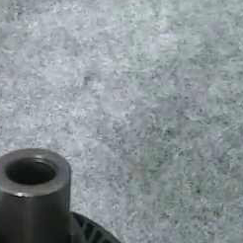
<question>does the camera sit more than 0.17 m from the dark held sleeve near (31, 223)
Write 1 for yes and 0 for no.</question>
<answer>0</answer>
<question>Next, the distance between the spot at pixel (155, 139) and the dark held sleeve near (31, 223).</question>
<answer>~0.134 m</answer>
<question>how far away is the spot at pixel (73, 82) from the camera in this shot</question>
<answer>0.246 m or so.</answer>
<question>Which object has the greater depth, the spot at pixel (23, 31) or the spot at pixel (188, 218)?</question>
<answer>That would be the spot at pixel (23, 31).</answer>
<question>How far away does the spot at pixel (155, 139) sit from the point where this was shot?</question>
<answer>About 0.234 m.</answer>
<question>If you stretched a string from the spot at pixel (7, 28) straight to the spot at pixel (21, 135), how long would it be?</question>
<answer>I'd say 0.068 m.</answer>
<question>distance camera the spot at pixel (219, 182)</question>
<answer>It's 0.225 m away.</answer>
